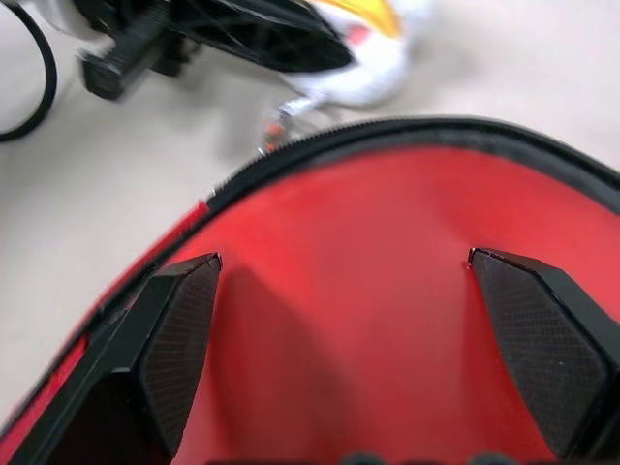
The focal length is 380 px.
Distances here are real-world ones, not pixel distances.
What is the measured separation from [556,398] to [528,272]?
0.023m

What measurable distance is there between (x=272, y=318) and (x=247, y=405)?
0.022 m

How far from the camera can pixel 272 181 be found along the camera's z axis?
119mm

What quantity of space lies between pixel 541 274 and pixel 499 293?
0.052ft

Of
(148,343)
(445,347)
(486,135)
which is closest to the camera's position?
(148,343)

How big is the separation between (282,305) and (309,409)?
1.03 inches

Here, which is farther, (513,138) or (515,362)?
(513,138)

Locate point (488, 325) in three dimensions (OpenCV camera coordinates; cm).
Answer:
(4.6, 2.3, 9.6)

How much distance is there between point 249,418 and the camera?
87 mm

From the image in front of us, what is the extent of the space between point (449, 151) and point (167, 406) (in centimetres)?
10.3

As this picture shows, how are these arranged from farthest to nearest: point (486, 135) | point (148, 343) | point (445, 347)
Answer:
point (486, 135), point (445, 347), point (148, 343)

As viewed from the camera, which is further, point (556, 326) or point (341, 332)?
point (341, 332)

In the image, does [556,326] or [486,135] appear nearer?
[556,326]

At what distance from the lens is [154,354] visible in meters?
0.063

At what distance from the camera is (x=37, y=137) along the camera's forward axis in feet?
0.625

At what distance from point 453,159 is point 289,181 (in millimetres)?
51

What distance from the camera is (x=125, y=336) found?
0.206 feet

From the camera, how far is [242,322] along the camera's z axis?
0.101 meters

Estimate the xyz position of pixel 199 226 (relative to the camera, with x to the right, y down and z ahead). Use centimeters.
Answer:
(-3.2, -0.2, 11.5)

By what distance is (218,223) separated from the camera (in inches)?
4.52

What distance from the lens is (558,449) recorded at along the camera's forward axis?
2.66 inches

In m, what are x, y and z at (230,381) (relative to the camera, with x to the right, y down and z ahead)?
(-0.018, 0.036, 0.093)

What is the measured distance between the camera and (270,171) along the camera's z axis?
120 millimetres
